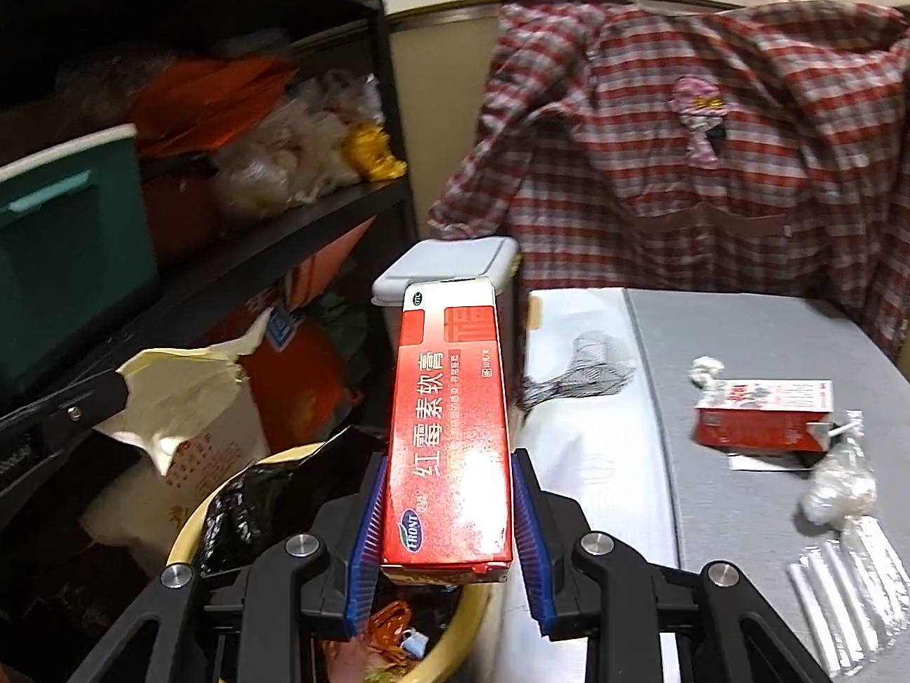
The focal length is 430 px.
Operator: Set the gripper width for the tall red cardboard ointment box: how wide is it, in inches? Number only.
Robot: 1.3
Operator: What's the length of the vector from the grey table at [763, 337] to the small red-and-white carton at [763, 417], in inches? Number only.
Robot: 9.4
